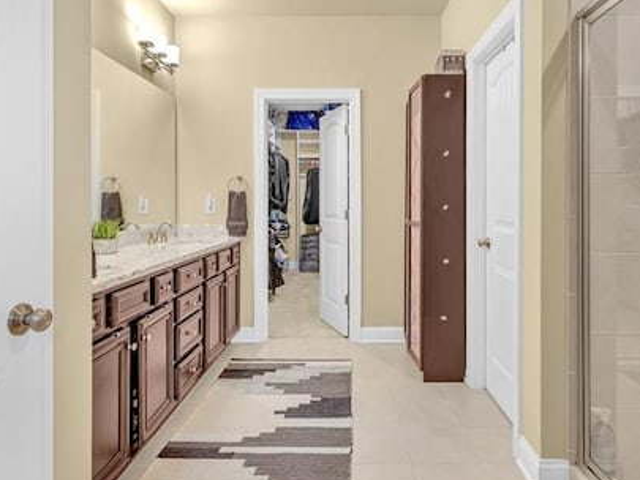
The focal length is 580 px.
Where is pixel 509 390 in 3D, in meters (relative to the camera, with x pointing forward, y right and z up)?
(3.04, 1.00, -0.79)

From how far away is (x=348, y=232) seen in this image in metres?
4.77

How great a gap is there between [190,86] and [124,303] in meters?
2.89

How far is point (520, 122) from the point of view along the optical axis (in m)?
2.47

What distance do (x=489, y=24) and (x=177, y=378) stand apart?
2.49 meters

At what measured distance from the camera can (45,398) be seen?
1308 mm

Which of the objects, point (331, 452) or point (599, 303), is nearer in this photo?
point (599, 303)

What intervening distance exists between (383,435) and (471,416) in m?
0.55

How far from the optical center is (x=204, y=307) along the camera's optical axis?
3597mm

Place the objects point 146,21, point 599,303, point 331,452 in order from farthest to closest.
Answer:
point 146,21 → point 331,452 → point 599,303

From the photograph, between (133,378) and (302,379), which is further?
(302,379)

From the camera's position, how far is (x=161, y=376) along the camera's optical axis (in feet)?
9.02

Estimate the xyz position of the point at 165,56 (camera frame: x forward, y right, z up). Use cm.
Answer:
(429, -115, 138)

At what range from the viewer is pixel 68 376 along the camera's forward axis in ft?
4.85

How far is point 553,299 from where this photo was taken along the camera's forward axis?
7.39ft

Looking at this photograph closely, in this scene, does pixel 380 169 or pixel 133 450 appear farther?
pixel 380 169

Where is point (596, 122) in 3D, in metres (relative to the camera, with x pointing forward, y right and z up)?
(2.11, 1.04, 0.44)

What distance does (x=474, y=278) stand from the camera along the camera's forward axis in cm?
357

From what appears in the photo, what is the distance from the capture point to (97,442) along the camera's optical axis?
2.05m

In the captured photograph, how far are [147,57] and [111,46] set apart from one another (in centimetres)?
52

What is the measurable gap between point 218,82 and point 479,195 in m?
2.39

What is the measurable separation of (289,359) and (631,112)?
294 cm

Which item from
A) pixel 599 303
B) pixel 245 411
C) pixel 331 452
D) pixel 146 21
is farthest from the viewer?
pixel 146 21
